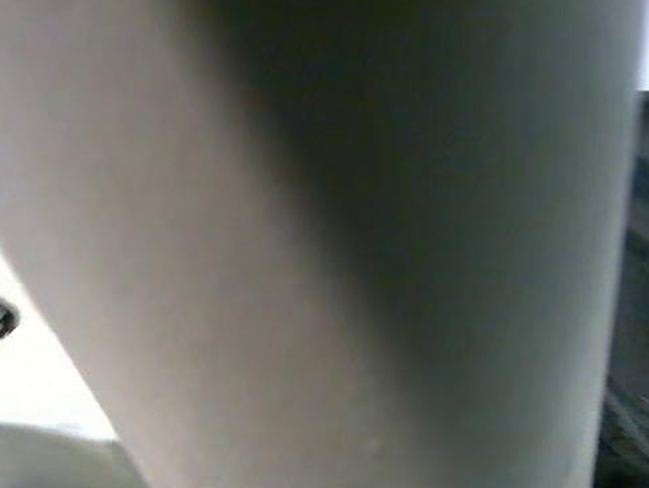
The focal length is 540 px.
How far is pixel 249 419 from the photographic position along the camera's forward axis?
0.179 feet

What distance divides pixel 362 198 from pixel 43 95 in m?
0.03

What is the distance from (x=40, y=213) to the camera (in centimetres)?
5.2

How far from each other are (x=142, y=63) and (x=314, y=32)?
0.01 metres

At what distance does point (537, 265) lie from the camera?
0.05 meters

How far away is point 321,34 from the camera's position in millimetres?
42

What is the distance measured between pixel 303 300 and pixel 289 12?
0.078ft

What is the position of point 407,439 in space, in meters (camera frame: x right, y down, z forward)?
(0.008, 0.020, 0.054)

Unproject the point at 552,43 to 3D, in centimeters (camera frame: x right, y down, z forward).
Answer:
(2.0, -1.7, 4.6)

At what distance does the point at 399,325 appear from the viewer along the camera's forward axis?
50mm

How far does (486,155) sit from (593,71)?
0.01 metres

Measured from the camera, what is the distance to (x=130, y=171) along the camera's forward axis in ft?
0.15

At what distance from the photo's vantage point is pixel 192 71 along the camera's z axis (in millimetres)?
42

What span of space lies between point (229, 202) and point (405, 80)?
0.058 ft

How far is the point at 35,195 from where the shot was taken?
0.05 metres

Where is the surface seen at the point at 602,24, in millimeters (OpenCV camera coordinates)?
(25, -20, 48)

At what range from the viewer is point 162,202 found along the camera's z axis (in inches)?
1.87

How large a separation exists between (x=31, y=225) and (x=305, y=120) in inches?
1.20
